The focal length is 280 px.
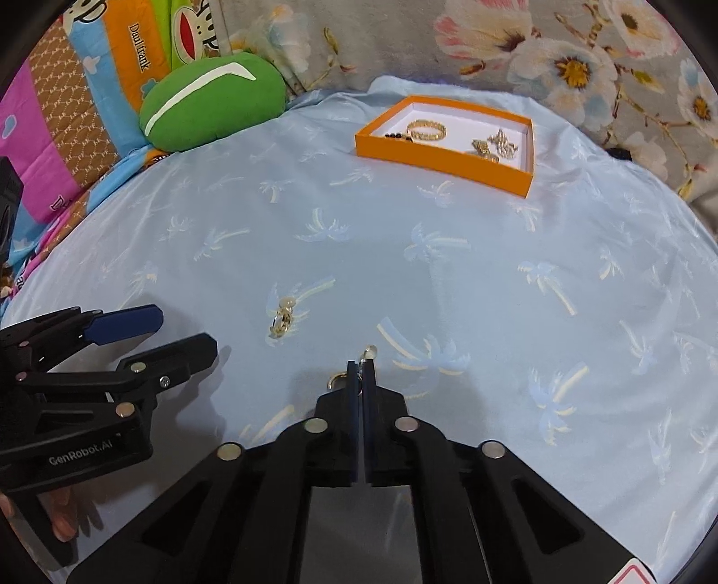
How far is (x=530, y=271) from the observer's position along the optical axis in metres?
0.17

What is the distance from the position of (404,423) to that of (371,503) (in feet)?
0.16

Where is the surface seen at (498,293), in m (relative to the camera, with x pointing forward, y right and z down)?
(0.162, 0.087, -0.006)

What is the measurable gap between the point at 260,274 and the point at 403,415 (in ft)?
0.46

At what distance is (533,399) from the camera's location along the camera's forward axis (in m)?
0.12

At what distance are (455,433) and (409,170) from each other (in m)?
0.26

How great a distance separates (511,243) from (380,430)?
18.3 cm

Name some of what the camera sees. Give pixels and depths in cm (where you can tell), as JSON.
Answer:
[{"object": "orange tray", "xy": [431, 159], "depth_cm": 26.7}, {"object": "gold pearl earring", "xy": [283, 317], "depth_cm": 15.6}, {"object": "gold bracelet", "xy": [426, 131]}, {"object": "green cushion", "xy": [211, 100], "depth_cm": 40.6}]

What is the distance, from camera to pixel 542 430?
10.4 cm

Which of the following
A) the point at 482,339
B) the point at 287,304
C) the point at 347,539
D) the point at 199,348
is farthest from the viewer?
the point at 287,304

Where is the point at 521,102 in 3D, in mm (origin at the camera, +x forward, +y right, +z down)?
(332, 283, -350)

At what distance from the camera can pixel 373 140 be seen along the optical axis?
0.28 meters

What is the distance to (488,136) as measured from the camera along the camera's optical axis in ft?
1.06

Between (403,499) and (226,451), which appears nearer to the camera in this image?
(226,451)

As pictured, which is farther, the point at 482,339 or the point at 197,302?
the point at 197,302

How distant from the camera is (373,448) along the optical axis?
0.07m

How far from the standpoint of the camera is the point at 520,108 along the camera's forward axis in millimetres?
331

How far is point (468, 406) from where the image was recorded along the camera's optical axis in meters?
0.12
